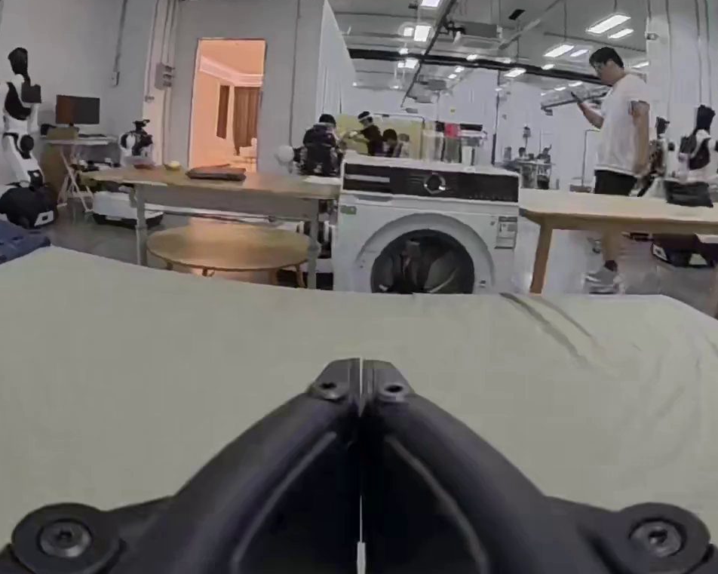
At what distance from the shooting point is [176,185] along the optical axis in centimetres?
141.3

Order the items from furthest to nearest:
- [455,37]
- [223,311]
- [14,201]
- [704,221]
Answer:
[455,37] → [14,201] → [704,221] → [223,311]

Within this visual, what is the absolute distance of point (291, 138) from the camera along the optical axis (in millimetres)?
5900

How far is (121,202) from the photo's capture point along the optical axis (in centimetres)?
339.2

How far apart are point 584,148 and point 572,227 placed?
6.559 metres

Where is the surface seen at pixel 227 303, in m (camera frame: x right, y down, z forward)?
(-0.263, 0.041, 0.847)

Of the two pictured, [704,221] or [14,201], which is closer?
[704,221]

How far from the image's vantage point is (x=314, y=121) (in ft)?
19.171

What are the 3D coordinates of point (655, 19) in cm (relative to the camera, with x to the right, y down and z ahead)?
(469.1, -378.5, 462.8)

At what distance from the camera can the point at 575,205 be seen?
4.742ft

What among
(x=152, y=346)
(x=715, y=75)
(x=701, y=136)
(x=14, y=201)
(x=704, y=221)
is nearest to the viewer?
(x=152, y=346)

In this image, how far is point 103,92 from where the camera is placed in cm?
491.6

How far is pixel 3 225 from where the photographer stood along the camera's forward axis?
92.9cm

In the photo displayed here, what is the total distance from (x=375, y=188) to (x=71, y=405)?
104.8 centimetres

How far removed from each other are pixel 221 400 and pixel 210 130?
671.7cm

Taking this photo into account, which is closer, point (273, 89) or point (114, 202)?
point (114, 202)

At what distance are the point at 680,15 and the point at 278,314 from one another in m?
7.190

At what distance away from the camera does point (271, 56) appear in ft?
18.044

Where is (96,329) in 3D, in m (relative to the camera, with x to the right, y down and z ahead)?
(-0.434, 0.093, 0.641)

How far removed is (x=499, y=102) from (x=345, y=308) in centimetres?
735.6

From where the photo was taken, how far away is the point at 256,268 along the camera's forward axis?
1.544m

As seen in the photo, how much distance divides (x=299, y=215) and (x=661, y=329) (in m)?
1.215

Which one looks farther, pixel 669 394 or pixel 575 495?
pixel 669 394
